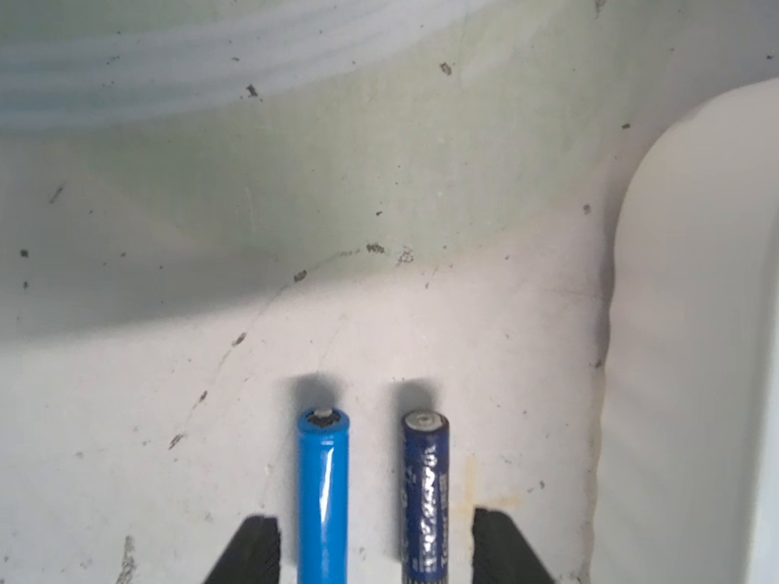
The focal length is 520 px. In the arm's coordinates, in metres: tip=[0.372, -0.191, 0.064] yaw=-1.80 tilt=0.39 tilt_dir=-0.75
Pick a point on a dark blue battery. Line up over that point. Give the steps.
Dark blue battery: pixel (425, 426)
Going straight down, the gripper lands at: (340, 388)
Offset right in the picture ~ 0.021 m
Offset up in the picture ~ -0.008 m
Picture right, in the arm's axes = (cos(yaw), sin(yaw)) = (cos(-1.80), sin(-1.80)) = (-0.227, -0.974)
Picture up, in the arm's axes = (-sin(yaw), cos(yaw)) = (0.974, -0.227)
Move = offset right * picture right + offset up * picture up = 0.021 * (-0.227, -0.974) + (-0.008) * (0.974, -0.227) = (-0.013, -0.019) m
Goal = tip + move = (0.372, -0.191) + (-0.013, -0.019) = (0.359, -0.210) m
Distance to move = sqrt((-0.013)**2 + (-0.019)**2) = 0.023 m
Lined up already (within 0.02 m)? 0.023 >= 0.02, so no
